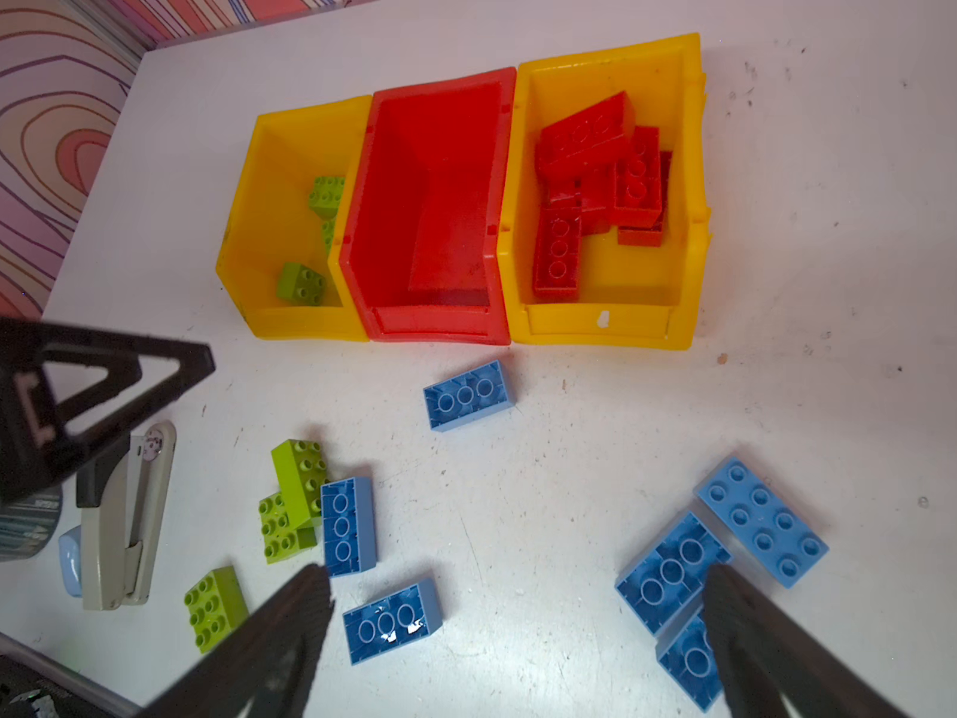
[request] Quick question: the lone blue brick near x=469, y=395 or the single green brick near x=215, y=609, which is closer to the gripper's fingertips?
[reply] the lone blue brick
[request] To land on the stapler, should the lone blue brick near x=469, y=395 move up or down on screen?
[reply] down
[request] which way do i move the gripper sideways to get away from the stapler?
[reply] right
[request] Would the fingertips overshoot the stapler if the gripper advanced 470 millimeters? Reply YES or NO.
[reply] YES
